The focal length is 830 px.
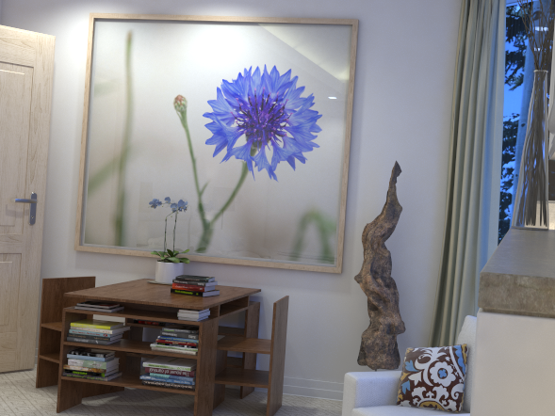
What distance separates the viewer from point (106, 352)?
4.30 m

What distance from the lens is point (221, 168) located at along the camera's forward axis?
5.00 metres

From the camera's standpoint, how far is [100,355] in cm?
424

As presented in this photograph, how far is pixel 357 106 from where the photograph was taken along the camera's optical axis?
477cm

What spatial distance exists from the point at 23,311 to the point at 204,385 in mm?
1536

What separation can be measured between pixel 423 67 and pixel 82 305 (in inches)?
88.3

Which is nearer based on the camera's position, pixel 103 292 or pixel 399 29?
pixel 103 292

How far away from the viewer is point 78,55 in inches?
208

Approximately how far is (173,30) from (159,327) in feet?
5.79

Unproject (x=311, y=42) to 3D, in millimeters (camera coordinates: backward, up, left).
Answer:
(-4843, 961, -198)

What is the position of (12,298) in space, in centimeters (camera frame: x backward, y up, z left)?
(-509, -54, 155)

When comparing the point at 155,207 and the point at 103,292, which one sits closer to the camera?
the point at 103,292

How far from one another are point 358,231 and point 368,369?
2.61 ft

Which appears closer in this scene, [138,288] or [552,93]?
[552,93]

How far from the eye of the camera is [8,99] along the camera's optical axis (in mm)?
4989

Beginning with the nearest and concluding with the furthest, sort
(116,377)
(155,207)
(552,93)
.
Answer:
(552,93) → (116,377) → (155,207)

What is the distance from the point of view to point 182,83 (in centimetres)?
507

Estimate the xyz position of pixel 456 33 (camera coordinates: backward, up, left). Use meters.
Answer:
(-4.61, 0.98, -1.00)

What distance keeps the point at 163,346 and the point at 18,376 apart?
1.32 meters

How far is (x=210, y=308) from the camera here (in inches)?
169

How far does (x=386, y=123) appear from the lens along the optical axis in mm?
4724

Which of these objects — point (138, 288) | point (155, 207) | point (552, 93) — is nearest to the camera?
point (552, 93)

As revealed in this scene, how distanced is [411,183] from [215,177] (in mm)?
1172
